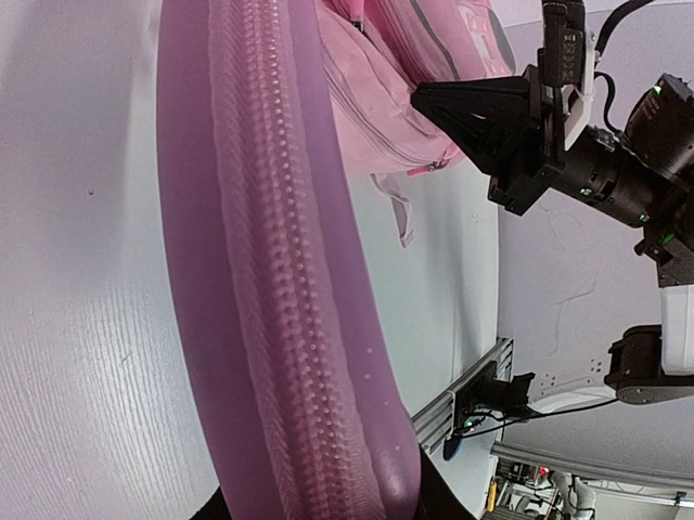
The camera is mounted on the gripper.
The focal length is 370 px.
<question>Pixel (x=384, y=74) vs pixel (x=45, y=276): how much deeper into the scene is the first? Round it.</question>
<answer>about 0.05 m</answer>
<question>Pixel (x=176, y=346) vs pixel (x=104, y=401): how much deeper into the scene is the first? Round it.</question>
<answer>about 0.05 m</answer>
<question>Pixel (x=58, y=139) vs pixel (x=588, y=69): how much deeper into the scene is the first? Round it.</question>
<answer>about 0.03 m</answer>
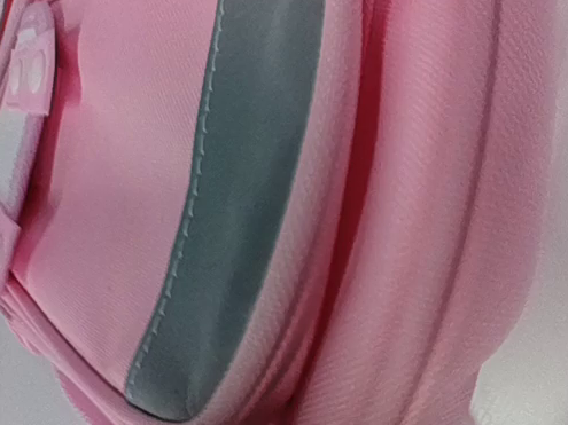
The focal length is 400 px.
<question>Pixel (x=37, y=375) vs pixel (x=551, y=321): how much deeper into the scene is the first? Round it.</question>
<answer>about 0.18 m</answer>
